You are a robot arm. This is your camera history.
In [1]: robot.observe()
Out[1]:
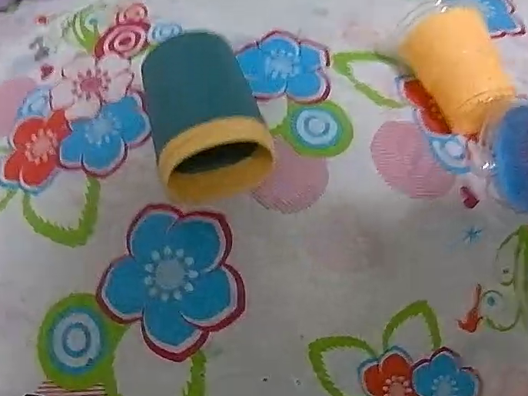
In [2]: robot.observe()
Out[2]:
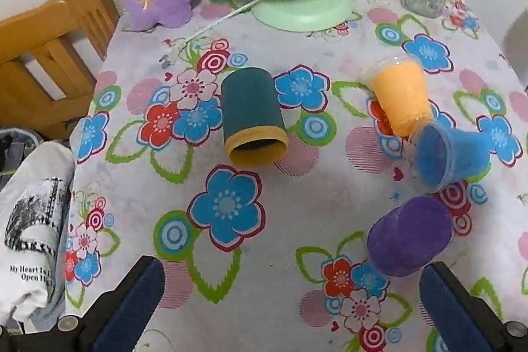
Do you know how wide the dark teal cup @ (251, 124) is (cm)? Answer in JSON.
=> {"answer_cm": 6.4}
